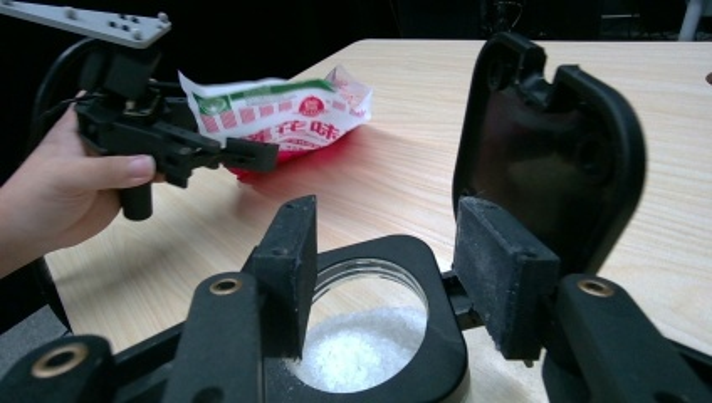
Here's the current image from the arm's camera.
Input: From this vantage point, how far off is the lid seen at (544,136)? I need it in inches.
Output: about 3.5 inches
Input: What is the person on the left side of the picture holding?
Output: A black hand-held gripper device
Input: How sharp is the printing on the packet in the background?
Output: It is slightly blurry, though the larger characters can still be made out.
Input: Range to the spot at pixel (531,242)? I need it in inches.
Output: about 2.9 inches
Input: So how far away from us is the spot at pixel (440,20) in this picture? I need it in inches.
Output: about 57.5 inches
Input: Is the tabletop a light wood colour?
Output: Yes, it is light wood.
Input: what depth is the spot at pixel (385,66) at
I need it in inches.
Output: about 22.0 inches
